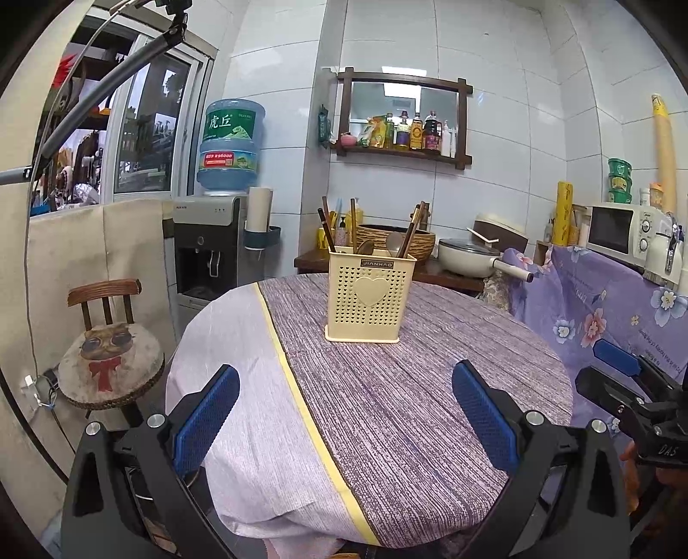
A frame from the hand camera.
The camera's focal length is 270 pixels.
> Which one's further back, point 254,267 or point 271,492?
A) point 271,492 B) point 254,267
B) point 254,267
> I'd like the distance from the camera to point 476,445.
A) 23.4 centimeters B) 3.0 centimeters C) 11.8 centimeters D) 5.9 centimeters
A) 23.4 centimeters
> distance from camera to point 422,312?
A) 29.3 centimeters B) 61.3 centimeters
B) 61.3 centimeters
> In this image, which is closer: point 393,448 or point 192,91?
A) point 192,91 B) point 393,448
B) point 393,448
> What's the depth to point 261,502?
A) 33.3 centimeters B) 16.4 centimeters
B) 16.4 centimeters
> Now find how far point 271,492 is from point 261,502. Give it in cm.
1.4 centimeters
